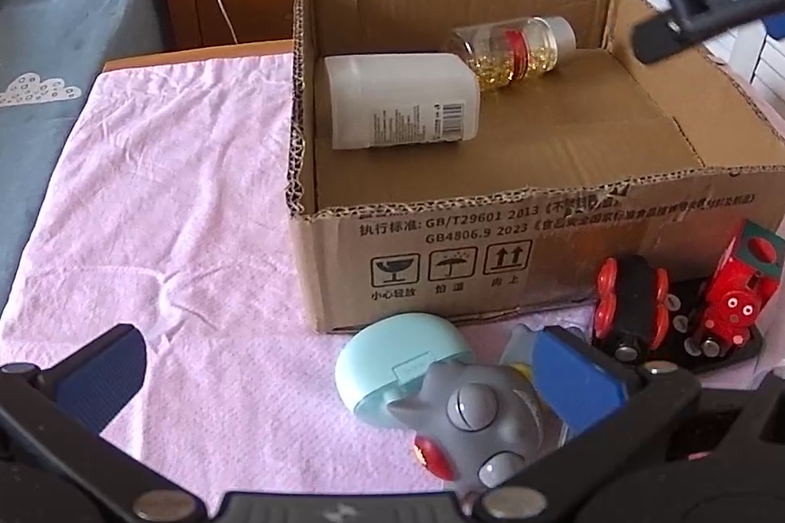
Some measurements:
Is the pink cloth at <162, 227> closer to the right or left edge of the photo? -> Left.
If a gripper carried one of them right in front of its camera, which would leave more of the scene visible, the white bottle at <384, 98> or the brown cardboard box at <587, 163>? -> The white bottle.
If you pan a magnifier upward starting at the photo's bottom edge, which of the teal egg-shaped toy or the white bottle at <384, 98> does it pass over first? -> The teal egg-shaped toy.
